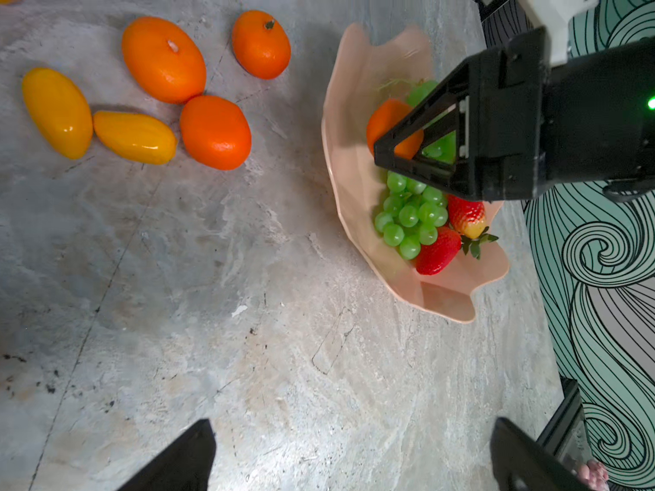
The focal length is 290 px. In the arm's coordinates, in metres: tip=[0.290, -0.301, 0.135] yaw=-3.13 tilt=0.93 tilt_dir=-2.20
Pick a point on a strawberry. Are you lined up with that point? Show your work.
Strawberry: pixel (436, 254)
Spot straight below the gripper: (235, 384)
Gap right in the picture ≈ 0.155 m
Gap up in the picture ≈ 0.096 m
Picture right, in the arm's axes = (cos(yaw), sin(yaw)) = (cos(-3.13), sin(-3.13)) = (-1.000, -0.012)
Picture up, in the arm's axes = (-sin(yaw), cos(yaw)) = (0.012, -1.000)
Move = gap right × picture right + gap up × picture up = 0.155 × (-1.000, -0.012) + 0.096 × (0.012, -1.000) = (-0.154, -0.098) m
Goal = tip + move = (0.290, -0.301) + (-0.154, -0.098) = (0.136, -0.399) m
Distance to move = √((-0.154)² + (-0.098)²) = 0.183 m
Lined up (within 0.02 m)? 0.183 ≥ 0.02, so no
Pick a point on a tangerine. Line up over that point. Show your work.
Tangerine: pixel (214, 123)
Spot straight below the gripper: (235, 384)
Gap right in the picture ≈ -0.035 m
Gap up in the picture ≈ 0.148 m
Picture right, in the arm's axes = (cos(yaw), sin(yaw)) = (cos(-3.13), sin(-3.13)) = (-1.000, -0.012)
Picture up, in the arm's axes = (-sin(yaw), cos(yaw)) = (0.012, -1.000)
Move = gap right × picture right + gap up × picture up = -0.035 × (-1.000, -0.012) + 0.148 × (0.012, -1.000) = (0.037, -0.148) m
Goal = tip + move = (0.290, -0.301) + (0.037, -0.148) = (0.327, -0.449) m
Distance to move = √(0.037² + (-0.148)²) = 0.153 m
Lined up to begin with (within 0.02 m)? 0.153 ≥ 0.02, so no
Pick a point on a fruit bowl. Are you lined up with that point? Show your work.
Fruit bowl: pixel (366, 67)
Spot straight below the gripper: (235, 384)
Gap right in the picture ≈ 0.071 m
Gap up in the picture ≈ 0.235 m
Picture right, in the arm's axes = (cos(yaw), sin(yaw)) = (cos(-3.13), sin(-3.13)) = (-1.000, -0.012)
Picture up, in the arm's axes = (-sin(yaw), cos(yaw)) = (0.012, -1.000)
Move = gap right × picture right + gap up × picture up = 0.071 × (-1.000, -0.012) + 0.235 × (0.012, -1.000) = (-0.068, -0.236) m
Goal = tip + move = (0.290, -0.301) + (-0.068, -0.236) = (0.222, -0.537) m
Distance to move = √((-0.068)² + (-0.236)²) = 0.246 m
Lined up (within 0.02 m)? 0.246 ≥ 0.02, so no
